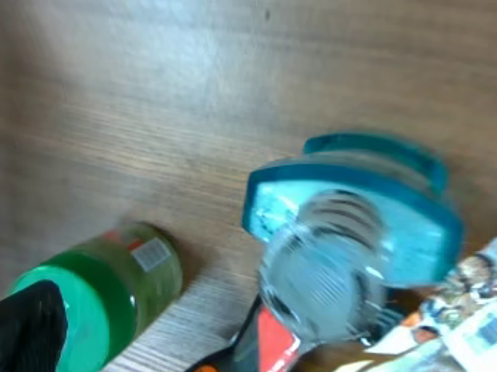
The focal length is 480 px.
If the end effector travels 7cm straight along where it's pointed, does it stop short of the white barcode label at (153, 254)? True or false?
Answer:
true
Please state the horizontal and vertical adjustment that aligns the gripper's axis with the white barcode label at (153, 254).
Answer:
8.8cm left; 12.1cm down
